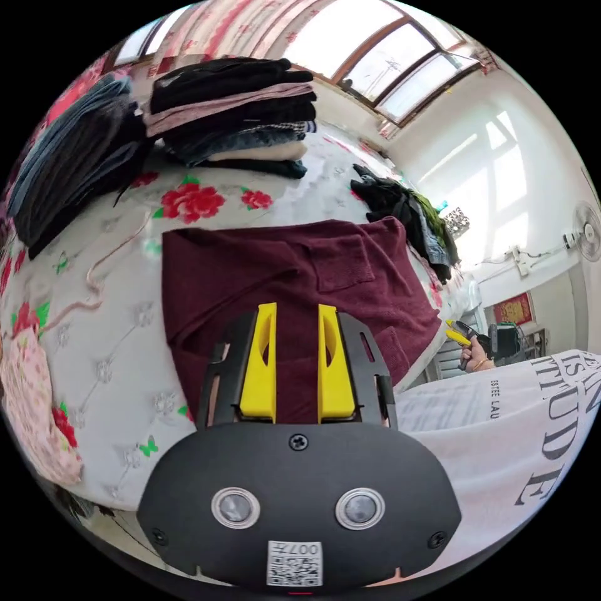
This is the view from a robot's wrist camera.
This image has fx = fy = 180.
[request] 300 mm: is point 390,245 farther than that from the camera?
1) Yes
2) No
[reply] 1) Yes
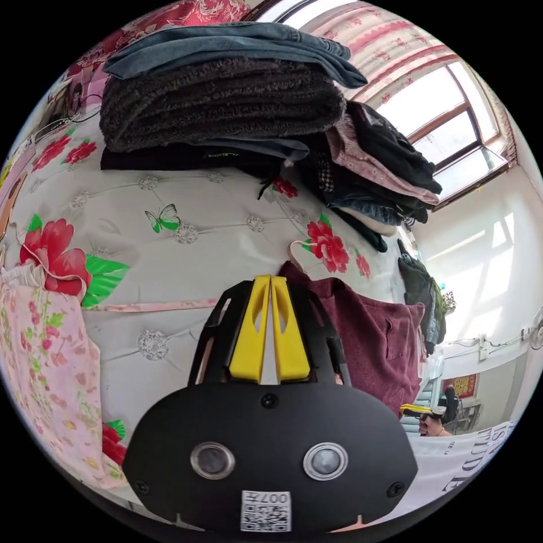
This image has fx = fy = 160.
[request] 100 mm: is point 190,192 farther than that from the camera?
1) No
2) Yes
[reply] 2) Yes
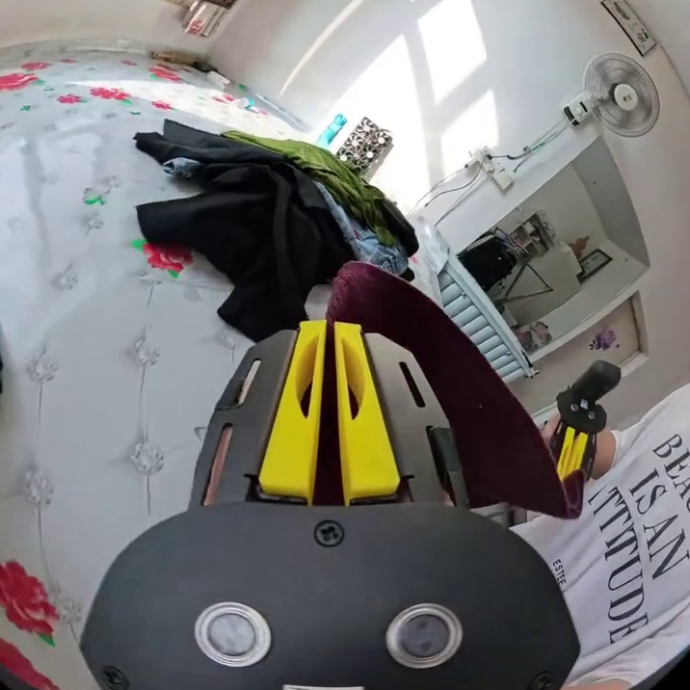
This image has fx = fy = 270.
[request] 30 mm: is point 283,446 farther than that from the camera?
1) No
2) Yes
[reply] 2) Yes
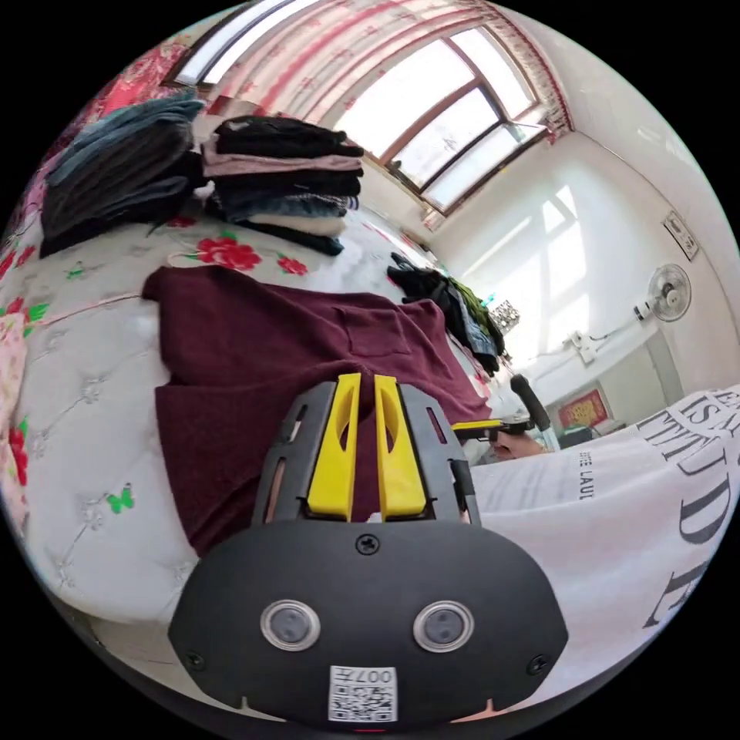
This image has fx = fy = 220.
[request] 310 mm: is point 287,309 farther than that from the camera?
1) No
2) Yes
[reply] 2) Yes
